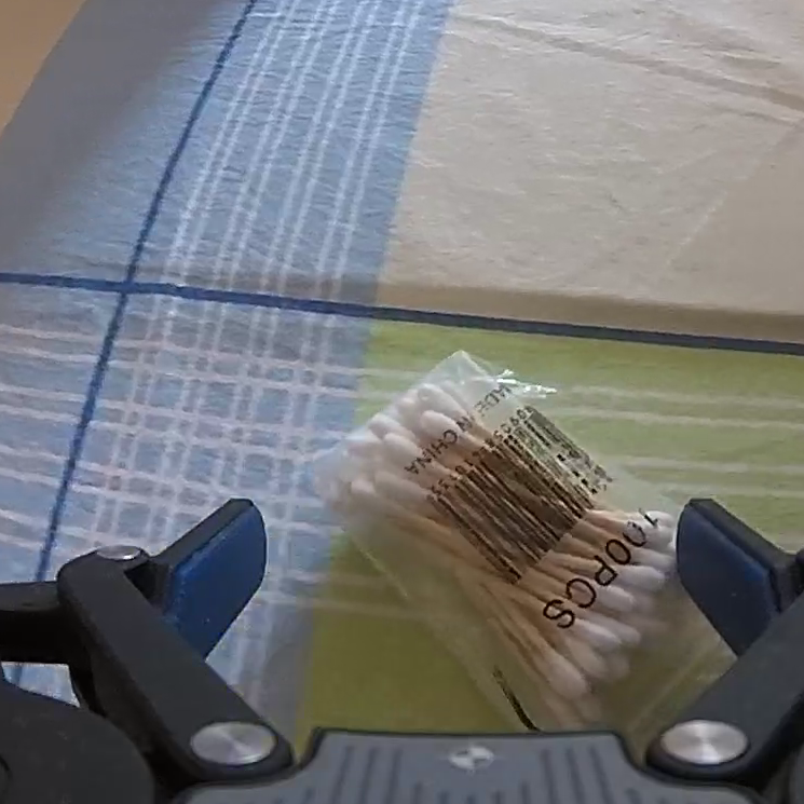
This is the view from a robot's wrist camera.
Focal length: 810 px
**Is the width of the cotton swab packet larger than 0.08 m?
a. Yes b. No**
b

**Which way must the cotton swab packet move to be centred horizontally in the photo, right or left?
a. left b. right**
a

